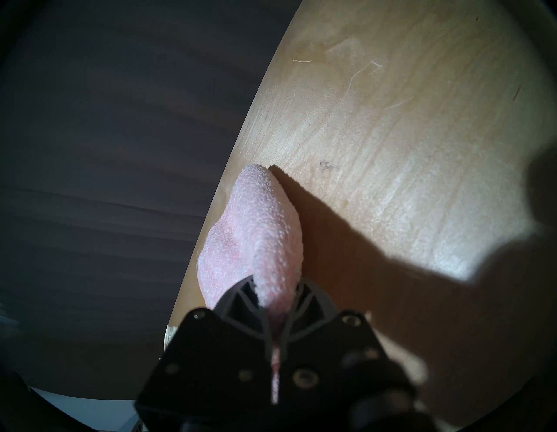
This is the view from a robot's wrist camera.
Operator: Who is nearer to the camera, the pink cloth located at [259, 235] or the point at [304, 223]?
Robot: The pink cloth located at [259, 235].
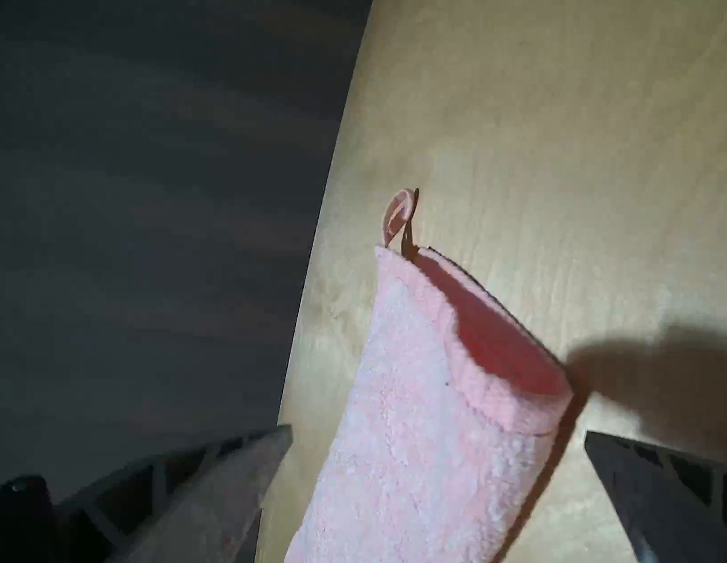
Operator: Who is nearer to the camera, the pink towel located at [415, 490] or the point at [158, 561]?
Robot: The point at [158, 561].
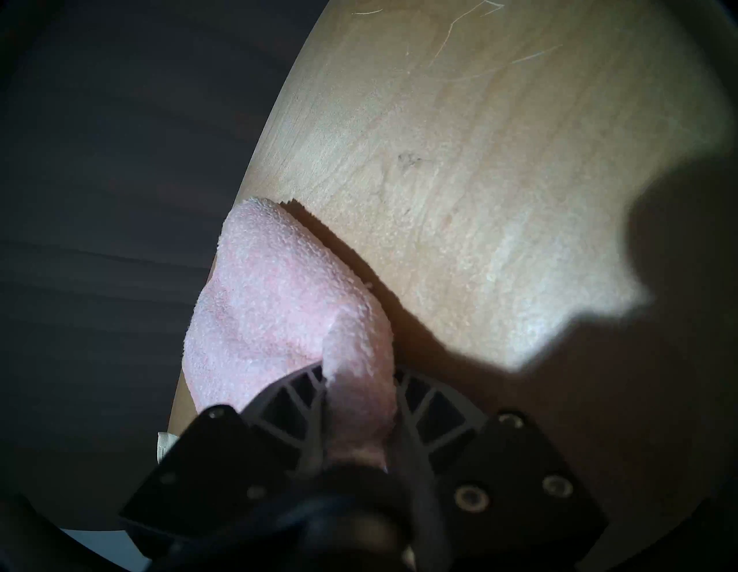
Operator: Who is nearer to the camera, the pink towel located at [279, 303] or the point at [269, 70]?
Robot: The pink towel located at [279, 303].
